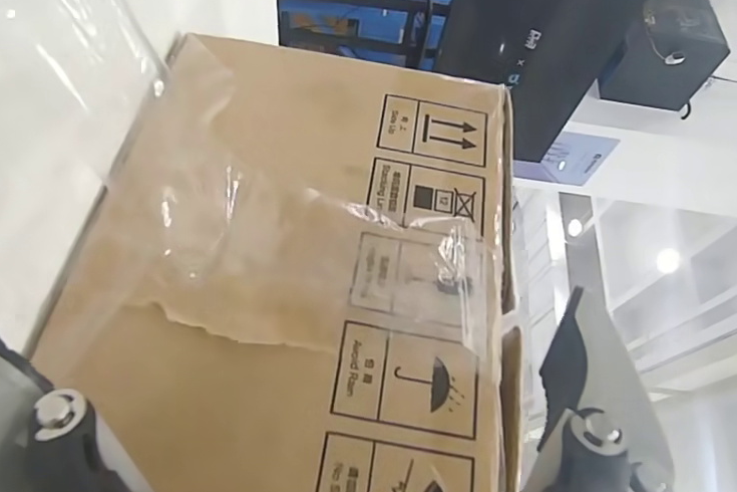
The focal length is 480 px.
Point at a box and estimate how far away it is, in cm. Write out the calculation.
Pixel: (281, 300)
Endpoints: (61, 278), (518, 350)
Size in pixels = √((518 − 61)² + (350 − 278)²) = 463 px
Actual size ≈ 16.7 cm
Distance = focal length × actual size ÷ size in pixels = 480 × 16.7 ÷ 463 = 17.3 cm
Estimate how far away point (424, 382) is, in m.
0.162
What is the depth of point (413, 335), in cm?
16.9
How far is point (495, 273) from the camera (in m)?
0.184
